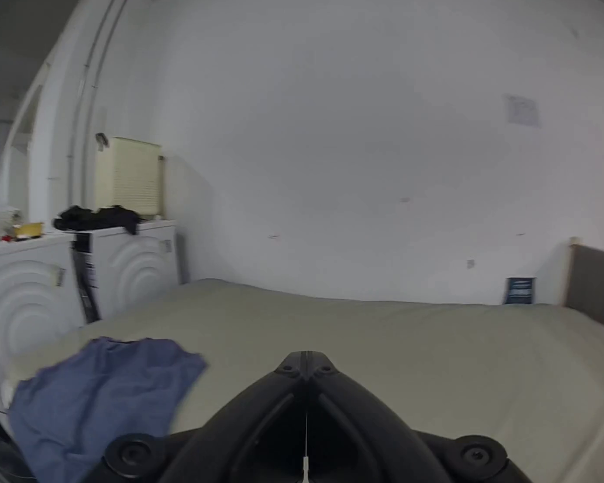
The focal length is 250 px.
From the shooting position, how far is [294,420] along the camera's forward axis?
0.076 meters

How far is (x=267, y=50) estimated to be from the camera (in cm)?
116.0

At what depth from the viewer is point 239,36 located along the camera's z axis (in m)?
1.194

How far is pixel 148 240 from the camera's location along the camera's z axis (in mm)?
1127

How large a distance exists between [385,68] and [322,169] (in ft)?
2.070

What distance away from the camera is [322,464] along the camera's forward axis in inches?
2.91

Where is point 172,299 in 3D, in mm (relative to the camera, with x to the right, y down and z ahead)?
(-582, 259, 1002)

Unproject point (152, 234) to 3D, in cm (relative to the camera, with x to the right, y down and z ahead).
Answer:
(-78.7, -4.1, 115.5)

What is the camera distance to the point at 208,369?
55.3cm

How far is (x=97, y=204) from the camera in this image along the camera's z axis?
3.690 feet

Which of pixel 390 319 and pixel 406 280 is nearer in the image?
pixel 390 319

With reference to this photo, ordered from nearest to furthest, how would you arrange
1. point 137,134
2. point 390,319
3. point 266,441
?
point 266,441
point 390,319
point 137,134

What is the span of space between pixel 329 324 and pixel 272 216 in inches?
25.58

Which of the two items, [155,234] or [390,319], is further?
[155,234]

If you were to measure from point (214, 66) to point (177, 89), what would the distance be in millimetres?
327

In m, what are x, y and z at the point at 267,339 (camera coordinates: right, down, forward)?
(-0.108, 0.303, 0.726)

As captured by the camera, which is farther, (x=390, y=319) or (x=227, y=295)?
(x=227, y=295)

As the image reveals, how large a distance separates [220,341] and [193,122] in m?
1.322

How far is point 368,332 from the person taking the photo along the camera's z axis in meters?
0.766

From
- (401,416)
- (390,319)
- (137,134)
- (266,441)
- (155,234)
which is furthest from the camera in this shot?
(137,134)

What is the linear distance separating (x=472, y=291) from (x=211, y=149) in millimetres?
1597

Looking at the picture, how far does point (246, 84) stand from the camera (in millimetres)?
1225

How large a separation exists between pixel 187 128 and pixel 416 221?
143.9 cm
